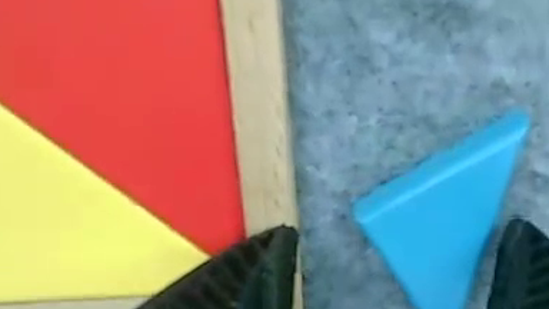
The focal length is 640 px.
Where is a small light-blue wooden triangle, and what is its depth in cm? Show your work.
Position in the image: (428, 221)
Edges: (375, 189), (490, 231)
Size in the image = sqrt((490 - 375)^2 + (231 - 189)^2) = 122 px
Actual size: about 2.2 cm
Distance = focal length * actual size / size in the image = 640 * 2.2 / 122 = 11.5 cm
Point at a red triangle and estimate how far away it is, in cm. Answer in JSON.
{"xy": [85, 20], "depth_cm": 10.6}
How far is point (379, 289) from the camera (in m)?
0.13
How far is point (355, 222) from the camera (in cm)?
12.3
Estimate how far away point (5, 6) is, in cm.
10.6
